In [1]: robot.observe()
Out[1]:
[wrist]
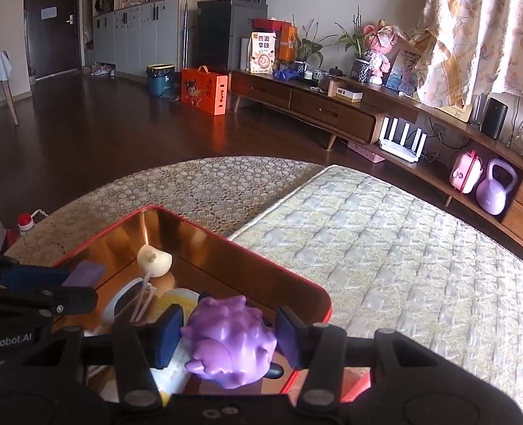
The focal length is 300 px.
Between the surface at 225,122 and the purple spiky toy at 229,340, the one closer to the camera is the purple spiky toy at 229,340.
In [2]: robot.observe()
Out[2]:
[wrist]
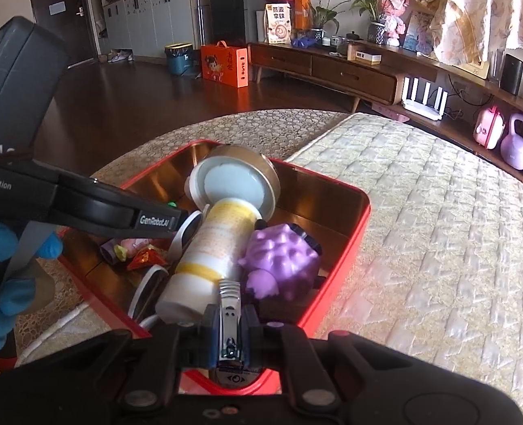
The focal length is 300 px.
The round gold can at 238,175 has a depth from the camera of twenty-four centimetres.
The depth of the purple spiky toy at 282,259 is eighteen centimetres.
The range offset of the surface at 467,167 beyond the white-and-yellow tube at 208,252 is twenty centimetres.
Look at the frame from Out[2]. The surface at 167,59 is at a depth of two hundred fifty centimetres.
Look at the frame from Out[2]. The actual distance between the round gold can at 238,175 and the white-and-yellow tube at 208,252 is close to seven centimetres.
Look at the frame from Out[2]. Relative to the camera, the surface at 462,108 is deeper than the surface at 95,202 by one hundred thirty-two centimetres.
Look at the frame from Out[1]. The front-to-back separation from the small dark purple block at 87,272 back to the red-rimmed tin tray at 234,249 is five centimetres.
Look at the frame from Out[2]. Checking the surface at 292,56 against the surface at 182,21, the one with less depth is the surface at 292,56.
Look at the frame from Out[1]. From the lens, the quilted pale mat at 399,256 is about thirty-four centimetres away.
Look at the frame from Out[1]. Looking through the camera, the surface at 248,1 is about two hundred two centimetres away.
